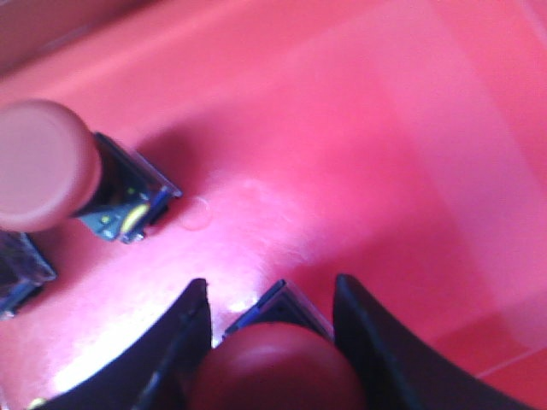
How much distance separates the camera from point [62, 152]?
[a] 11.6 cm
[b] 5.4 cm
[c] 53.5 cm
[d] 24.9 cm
[a] 11.6 cm
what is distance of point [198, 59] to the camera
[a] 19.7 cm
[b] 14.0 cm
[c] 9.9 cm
[a] 19.7 cm
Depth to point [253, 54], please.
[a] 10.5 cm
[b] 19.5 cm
[b] 19.5 cm
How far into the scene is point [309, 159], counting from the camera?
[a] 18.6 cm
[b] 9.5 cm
[a] 18.6 cm
